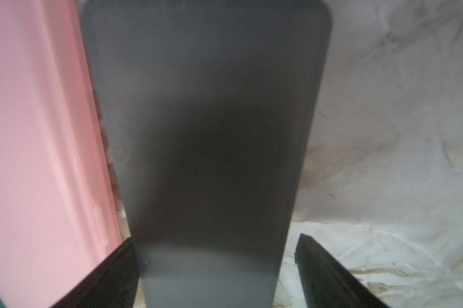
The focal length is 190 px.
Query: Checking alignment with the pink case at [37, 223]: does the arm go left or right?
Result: left
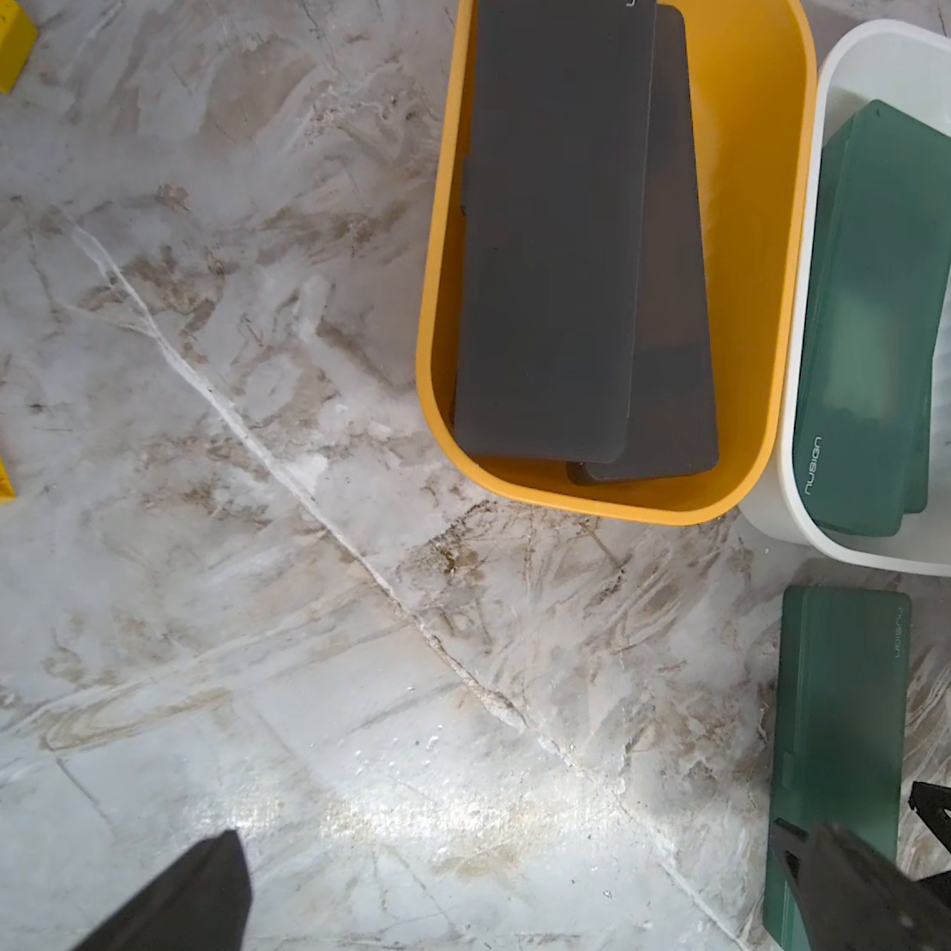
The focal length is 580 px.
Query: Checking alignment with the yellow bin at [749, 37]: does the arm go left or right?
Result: right
